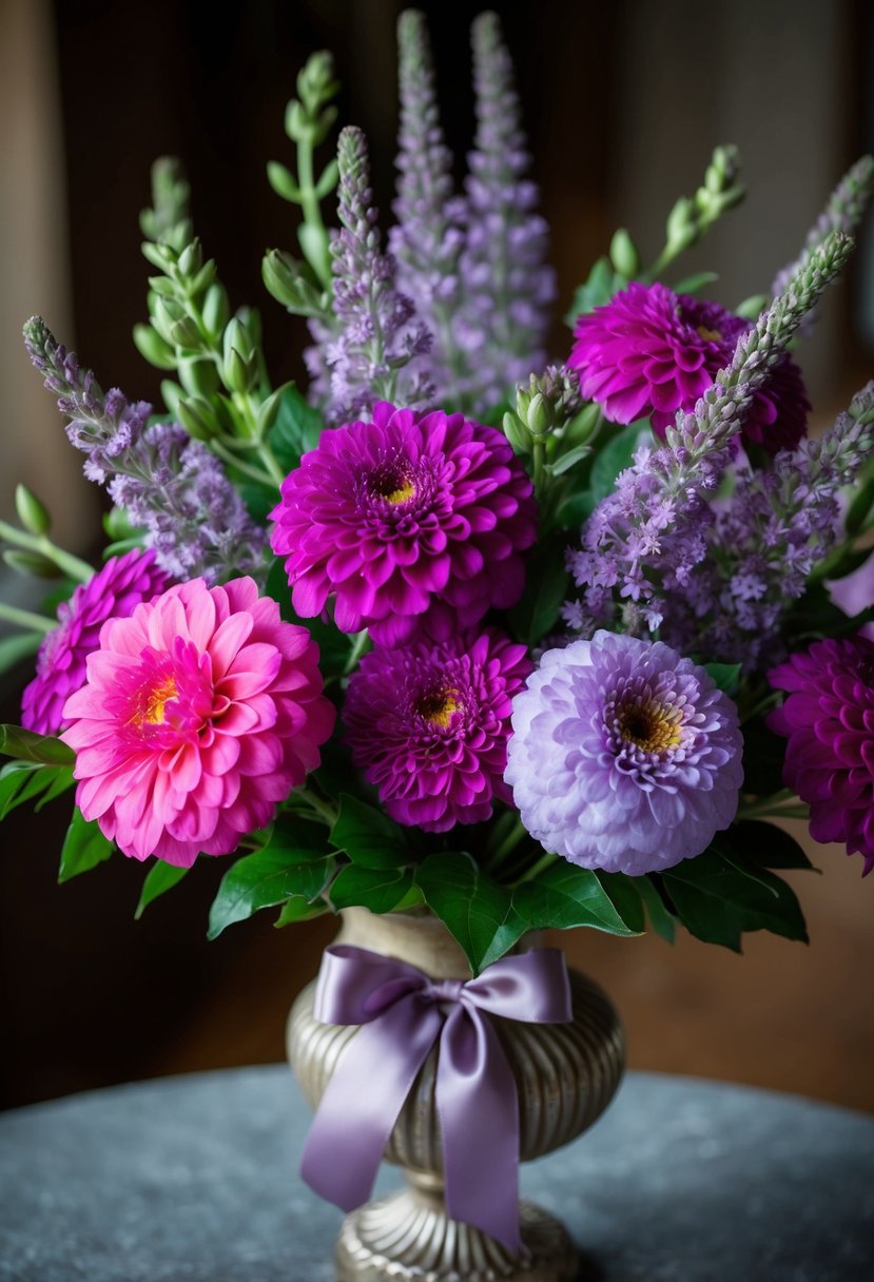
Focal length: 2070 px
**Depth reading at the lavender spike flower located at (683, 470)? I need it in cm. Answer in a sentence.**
The z-distance from the camera to the lavender spike flower located at (683, 470) is 80.0cm.

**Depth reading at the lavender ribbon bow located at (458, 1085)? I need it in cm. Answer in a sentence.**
The z-distance from the camera to the lavender ribbon bow located at (458, 1085) is 88.7cm.

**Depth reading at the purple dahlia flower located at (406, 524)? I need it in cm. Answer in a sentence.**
The z-distance from the camera to the purple dahlia flower located at (406, 524) is 78.9cm.

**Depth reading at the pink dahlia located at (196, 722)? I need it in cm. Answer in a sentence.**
The z-distance from the camera to the pink dahlia located at (196, 722) is 77.2cm.

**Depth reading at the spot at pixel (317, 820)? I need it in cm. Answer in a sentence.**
The z-distance from the camera to the spot at pixel (317, 820) is 88.9cm.

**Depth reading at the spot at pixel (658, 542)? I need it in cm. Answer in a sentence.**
The z-distance from the camera to the spot at pixel (658, 542) is 81.2cm.

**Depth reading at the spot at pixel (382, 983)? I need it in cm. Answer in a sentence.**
In camera coordinates, the spot at pixel (382, 983) has a depth of 91.7cm.

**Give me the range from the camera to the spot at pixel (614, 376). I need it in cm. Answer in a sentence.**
Relative to the camera, the spot at pixel (614, 376) sits at a depth of 82.5cm.

